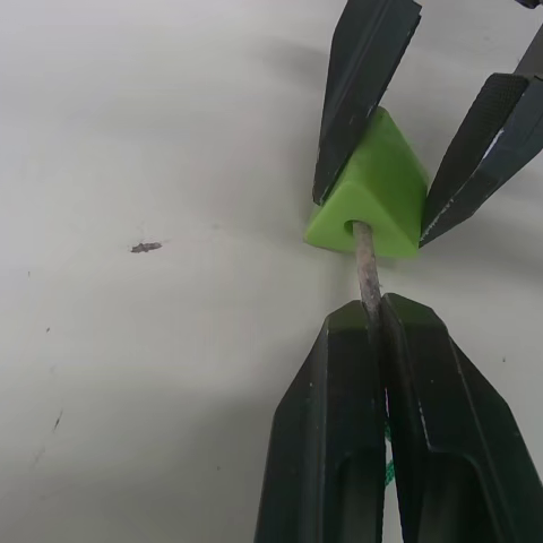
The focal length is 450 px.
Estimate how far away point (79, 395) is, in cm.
10.4
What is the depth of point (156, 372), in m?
0.11
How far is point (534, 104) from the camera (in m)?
0.09
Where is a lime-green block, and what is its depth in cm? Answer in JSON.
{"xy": [378, 191], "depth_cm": 11.0}
